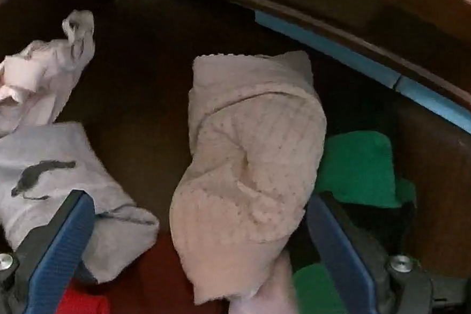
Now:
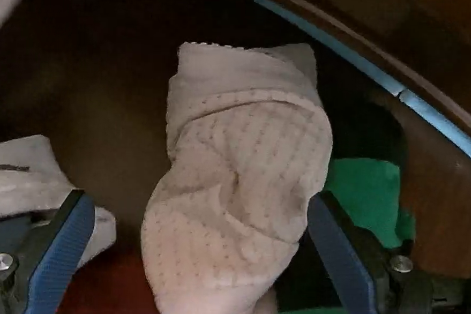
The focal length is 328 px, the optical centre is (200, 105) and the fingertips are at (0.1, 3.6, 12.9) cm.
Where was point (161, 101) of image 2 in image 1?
[185, 110]
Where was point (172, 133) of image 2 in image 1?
[193, 132]
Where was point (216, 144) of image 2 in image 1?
[226, 130]
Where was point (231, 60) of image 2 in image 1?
[235, 66]
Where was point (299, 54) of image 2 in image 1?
[296, 57]
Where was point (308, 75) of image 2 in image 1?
[303, 73]
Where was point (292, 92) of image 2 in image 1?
[286, 84]
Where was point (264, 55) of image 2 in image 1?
[262, 59]
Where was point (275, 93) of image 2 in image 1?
[271, 86]
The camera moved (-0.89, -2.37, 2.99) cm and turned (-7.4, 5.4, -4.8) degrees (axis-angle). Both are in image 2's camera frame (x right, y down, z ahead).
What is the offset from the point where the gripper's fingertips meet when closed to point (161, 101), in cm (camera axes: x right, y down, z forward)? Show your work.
Same point in image 1: (185, 110)
Lens distortion: small
With the camera's turn undone = (185, 110) rotated by (7.4, -5.4, 4.8) degrees = (155, 65)
Disparity in y = 65 − 101 = -36 px
Pixels from centre = 65 − 105 = -40 px
Depth = (focal length × move down − pixels from centre × move ahead) / disparity = (328 × (-2.37) − (-40) × 2.99) / (-36) = (-777.36 − (-119.6)) / (-36) = -657.76 / (-36) = 18.3 cm
Right of the camera = (x − centre x) × depth / focal length = (161 − 200) × 18.3 / 328 = -2.2 cm
Down from the camera = (y − centre y) × depth / focal length = (101 − 105) × 18.3 / 328 = -0.2 cm
From the fingertips = (right, down, depth) − fingertips = (-2.2, -0.2, 18.3) − (0.1, 3.6, 12.9) = (-2.3, -3.8, 5.4) cm
Would the fingertips close on that exact spot? no
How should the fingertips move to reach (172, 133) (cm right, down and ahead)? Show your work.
Same point in image 1: (193, 132)
Lens distortion: small
With the camera's turn undone = (193, 132) rotated by (7.4, -5.4, 4.8) degrees = (161, 88)
Disparity in y = 88 − 133 = -45 px
Pixels from centre = 88 − 105 = -17 px
Depth = (focal length × move down − pixels from centre × move ahead) / disparity = (328 × (-2.37) − (-17) × 2.99) / (-45) = (-777.36 − (-50.83)) / (-45) = -726.53 / (-45) = 16.1 cm
Right of the camera = (x − centre x) × depth / focal length = (172 − 200) × 16.1 / 328 = -1.4 cm
Down from the camera = (y − centre y) × depth / focal length = (133 − 105) × 16.1 / 328 = 1.4 cm
From the fingertips = (right, down, depth) − fingertips = (-1.4, 1.4, 16.1) − (0.1, 3.6, 12.9) = (-1.5, -2.2, 3.2) cm
Would the fingertips close on that exact spot? no
